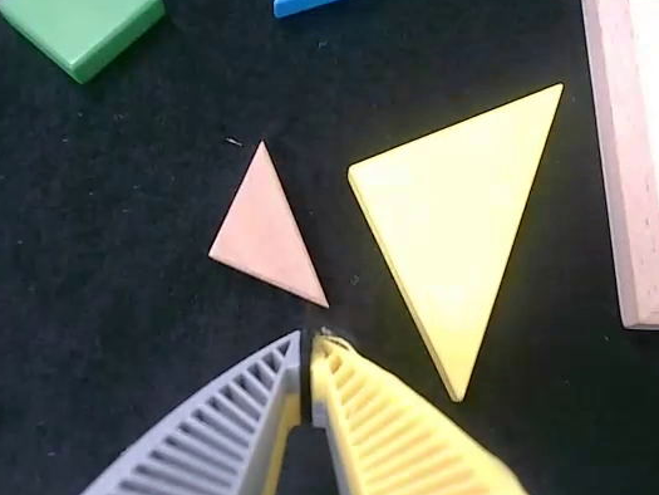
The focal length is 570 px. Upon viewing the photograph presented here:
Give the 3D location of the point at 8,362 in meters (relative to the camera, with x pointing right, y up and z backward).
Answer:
(-0.084, -0.030, -0.151)

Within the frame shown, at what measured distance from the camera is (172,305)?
6.07 inches

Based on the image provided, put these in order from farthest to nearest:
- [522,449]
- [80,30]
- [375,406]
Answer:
[80,30], [522,449], [375,406]

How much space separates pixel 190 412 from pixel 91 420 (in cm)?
6.3

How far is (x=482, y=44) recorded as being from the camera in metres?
0.18

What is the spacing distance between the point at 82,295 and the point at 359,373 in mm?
84

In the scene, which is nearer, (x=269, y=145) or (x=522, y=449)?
(x=522, y=449)

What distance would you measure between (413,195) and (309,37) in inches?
2.41

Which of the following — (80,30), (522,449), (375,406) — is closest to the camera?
(375,406)

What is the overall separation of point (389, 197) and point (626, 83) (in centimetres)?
7.8

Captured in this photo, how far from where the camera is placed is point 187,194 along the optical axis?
0.535ft

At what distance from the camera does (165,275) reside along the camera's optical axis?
157mm

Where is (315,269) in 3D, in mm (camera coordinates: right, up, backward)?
(-4, -6, -157)

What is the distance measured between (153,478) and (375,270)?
8.7 cm

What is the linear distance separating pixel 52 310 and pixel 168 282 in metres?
0.03

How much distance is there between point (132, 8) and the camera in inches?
6.67

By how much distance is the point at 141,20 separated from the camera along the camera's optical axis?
0.17 metres

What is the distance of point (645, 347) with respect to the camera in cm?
15.1

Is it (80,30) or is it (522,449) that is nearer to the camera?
(522,449)

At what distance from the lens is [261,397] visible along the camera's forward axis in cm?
10.6

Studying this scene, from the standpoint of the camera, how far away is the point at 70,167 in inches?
6.51

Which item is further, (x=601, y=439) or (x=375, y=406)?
(x=601, y=439)

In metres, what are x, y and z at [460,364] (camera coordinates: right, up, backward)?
(0.033, -0.030, -0.144)
